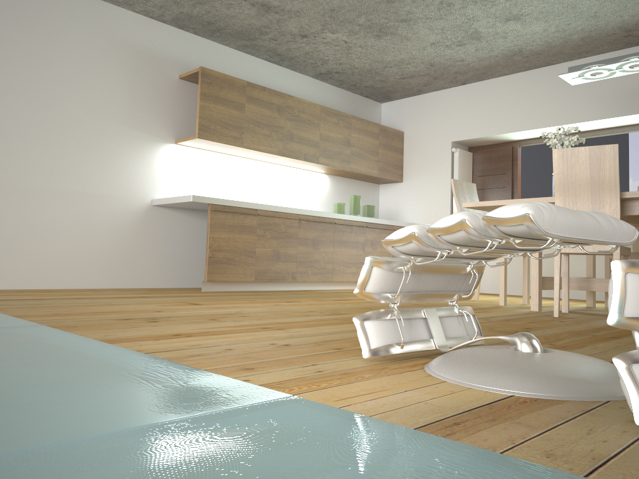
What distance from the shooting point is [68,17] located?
4517 mm

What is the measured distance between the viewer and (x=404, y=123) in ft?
23.5

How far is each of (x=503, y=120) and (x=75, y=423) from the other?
6032 mm

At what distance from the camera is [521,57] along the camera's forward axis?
5.67 meters

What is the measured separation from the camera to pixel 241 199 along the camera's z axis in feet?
18.8

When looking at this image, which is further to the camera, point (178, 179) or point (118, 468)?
point (178, 179)

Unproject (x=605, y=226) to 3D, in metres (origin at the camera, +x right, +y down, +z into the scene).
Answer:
(0.73, 0.01, 1.41)

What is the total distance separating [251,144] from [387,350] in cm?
406

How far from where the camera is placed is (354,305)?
12.2ft

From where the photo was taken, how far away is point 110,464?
2.41 ft

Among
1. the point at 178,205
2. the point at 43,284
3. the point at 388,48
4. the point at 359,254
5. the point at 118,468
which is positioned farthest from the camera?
the point at 359,254

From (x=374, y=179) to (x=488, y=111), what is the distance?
1.57m

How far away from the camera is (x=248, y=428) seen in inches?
35.8

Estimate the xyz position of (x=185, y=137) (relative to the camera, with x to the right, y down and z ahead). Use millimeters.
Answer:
(-1276, -814, 5271)

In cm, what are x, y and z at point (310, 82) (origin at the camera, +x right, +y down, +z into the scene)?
(-11, -166, 650)

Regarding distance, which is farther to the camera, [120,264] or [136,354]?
[120,264]

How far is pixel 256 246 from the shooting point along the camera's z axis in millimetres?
5041

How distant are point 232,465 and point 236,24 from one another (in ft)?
16.1

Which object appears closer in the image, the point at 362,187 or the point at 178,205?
the point at 178,205

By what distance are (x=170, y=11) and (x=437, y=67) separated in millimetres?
2848

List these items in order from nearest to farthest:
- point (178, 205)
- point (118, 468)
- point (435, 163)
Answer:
point (118, 468) → point (178, 205) → point (435, 163)

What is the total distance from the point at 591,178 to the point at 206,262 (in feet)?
9.75

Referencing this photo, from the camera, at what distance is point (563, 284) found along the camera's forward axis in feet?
12.2
